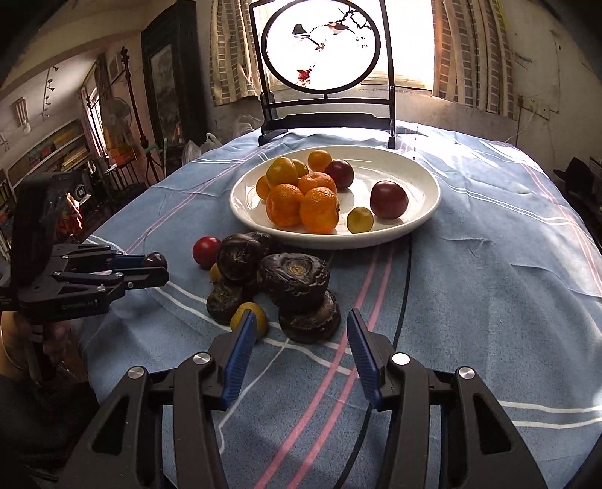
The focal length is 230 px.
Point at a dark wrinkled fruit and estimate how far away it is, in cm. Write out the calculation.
Pixel: (318, 325)
Edges: (283, 332), (339, 309)
Span in pixels = √((339 - 283)² + (332 - 309)²) = 61 px
Physical span ≈ 4.0 cm
Distance = focal length × physical span / span in pixels = 230 × 4.0 / 61 = 15.1 cm
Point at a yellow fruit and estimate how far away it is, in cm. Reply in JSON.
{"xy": [281, 172], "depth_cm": 24.1}
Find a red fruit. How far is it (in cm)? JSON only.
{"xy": [389, 201], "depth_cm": 21.2}
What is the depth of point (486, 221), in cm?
22.3
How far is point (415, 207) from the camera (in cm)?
23.3
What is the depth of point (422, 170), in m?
0.264
